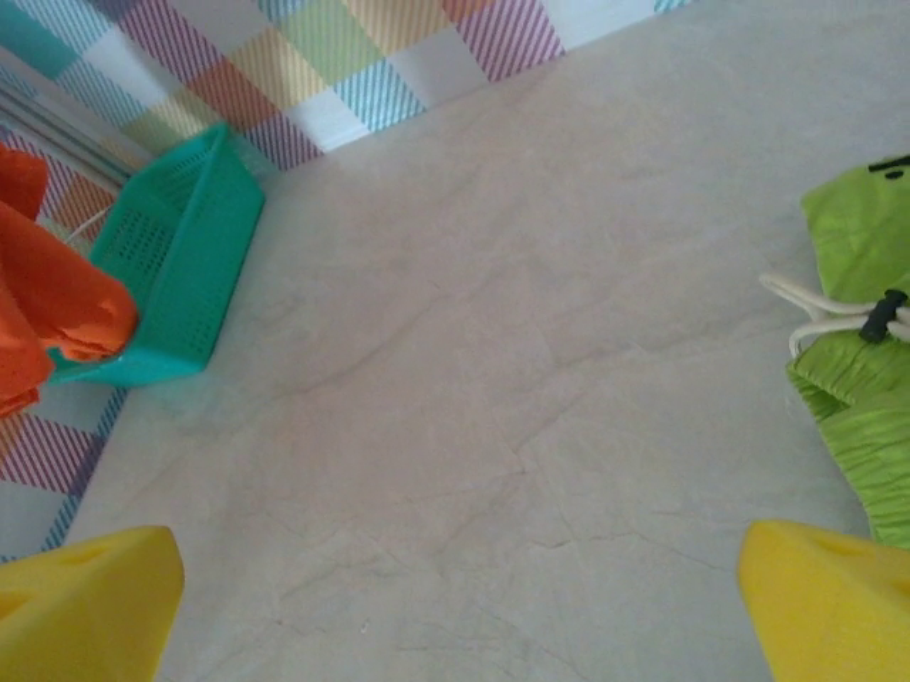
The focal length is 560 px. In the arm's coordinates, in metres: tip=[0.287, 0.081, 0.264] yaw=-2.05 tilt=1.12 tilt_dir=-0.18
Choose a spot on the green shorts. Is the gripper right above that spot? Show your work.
Green shorts: pixel (853, 284)
Going straight down, the gripper lands at: (725, 649)
Gap right in the picture: about 0.108 m
Gap up in the picture: about 0.154 m
Picture right, in the arm's axes = (cos(yaw), sin(yaw)) = (cos(-2.05), sin(-2.05)) = (-0.461, -0.887)
Picture up, in the arm's axes = (-sin(yaw), cos(yaw)) = (0.887, -0.461)
Move = gap right * picture right + gap up * picture up = 0.108 * (-0.461, -0.887) + 0.154 * (0.887, -0.461) = (0.087, -0.167) m
New position = tip + move = (0.287, 0.081) + (0.087, -0.167) = (0.374, -0.086) m
Length of the move = sqrt(0.087^2 + (-0.167)^2) = 0.188 m
Lined up (within 0.02 m)? 0.188 >= 0.02, so no
